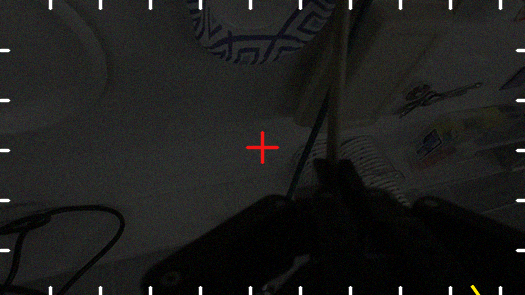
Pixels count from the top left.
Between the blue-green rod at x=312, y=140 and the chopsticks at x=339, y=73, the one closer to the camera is the chopsticks.
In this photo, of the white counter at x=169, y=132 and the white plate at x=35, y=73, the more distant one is the white counter.
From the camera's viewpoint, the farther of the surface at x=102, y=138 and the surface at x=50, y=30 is the surface at x=102, y=138.
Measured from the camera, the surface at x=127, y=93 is 40.3 cm away.
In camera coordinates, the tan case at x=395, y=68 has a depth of 40.2 cm.
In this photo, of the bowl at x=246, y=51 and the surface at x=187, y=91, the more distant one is the surface at x=187, y=91.
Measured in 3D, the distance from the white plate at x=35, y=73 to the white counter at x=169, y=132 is 18.4 cm.
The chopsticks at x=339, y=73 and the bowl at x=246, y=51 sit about 22.9 cm from each other.
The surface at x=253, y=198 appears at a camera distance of 69.7 cm.
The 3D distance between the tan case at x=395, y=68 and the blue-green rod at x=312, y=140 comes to 13.8 cm.
